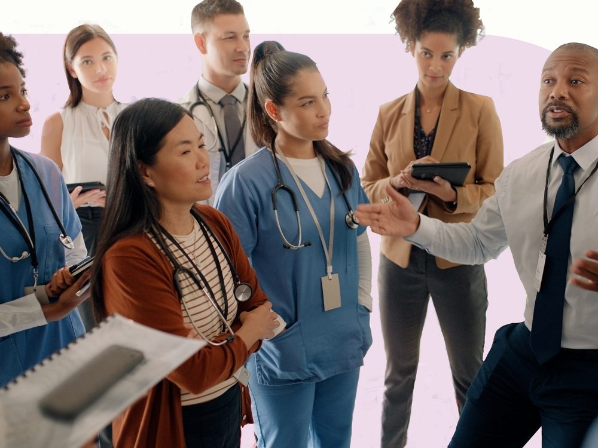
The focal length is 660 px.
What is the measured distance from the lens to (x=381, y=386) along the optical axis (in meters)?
3.66

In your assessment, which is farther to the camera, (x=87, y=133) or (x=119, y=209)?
(x=87, y=133)

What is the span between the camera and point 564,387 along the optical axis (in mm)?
1941

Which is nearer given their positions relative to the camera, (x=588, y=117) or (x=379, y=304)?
(x=588, y=117)

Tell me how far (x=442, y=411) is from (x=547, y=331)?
1527 mm

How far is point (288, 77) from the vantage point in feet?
7.69

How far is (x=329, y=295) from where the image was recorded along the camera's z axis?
2305mm

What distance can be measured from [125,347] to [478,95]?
2.31 metres

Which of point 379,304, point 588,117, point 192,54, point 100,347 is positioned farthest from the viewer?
point 192,54

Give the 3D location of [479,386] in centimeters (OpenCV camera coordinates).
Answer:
(59, 53, 215)

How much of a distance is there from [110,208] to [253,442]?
1719 mm

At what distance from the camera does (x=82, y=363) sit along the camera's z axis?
1.08 metres

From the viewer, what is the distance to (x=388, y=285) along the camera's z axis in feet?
9.58

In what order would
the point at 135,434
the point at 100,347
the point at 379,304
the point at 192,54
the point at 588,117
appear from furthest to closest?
the point at 192,54, the point at 379,304, the point at 588,117, the point at 135,434, the point at 100,347

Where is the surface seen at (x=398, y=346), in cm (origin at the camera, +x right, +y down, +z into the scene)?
(45, 55, 294)

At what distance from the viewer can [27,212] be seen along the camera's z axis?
2.00 m

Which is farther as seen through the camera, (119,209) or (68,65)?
(68,65)

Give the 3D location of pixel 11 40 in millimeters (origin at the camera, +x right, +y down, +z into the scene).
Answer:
(-910, -581, 2069)

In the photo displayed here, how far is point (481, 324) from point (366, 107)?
199cm

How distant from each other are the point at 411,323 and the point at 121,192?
1.58 m

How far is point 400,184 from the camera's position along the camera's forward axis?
279cm

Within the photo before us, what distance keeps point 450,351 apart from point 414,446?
1.75 feet

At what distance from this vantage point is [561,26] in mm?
4049
